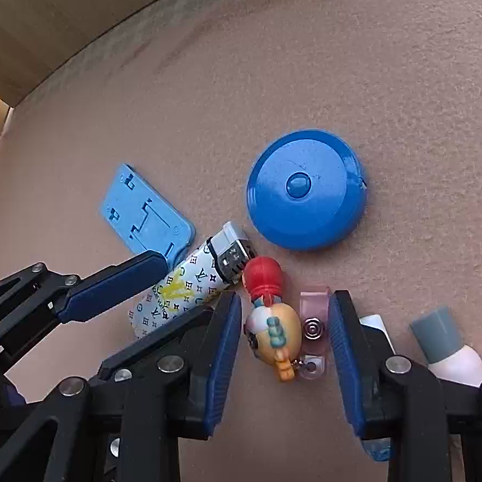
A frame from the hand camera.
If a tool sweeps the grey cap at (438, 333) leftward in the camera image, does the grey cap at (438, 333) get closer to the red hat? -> yes
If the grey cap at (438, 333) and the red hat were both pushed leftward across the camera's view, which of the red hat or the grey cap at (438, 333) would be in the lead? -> the red hat
